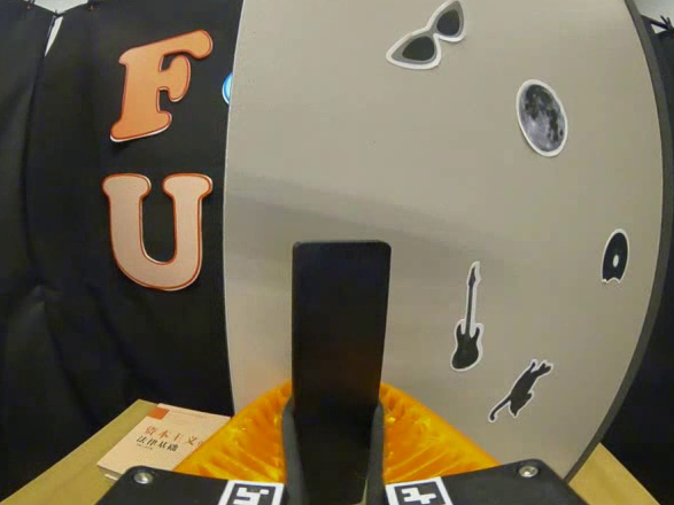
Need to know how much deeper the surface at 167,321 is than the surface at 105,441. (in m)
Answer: 0.19 m
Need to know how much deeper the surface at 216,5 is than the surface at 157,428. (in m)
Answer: 0.14 m
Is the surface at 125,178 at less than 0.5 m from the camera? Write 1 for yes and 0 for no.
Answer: 0
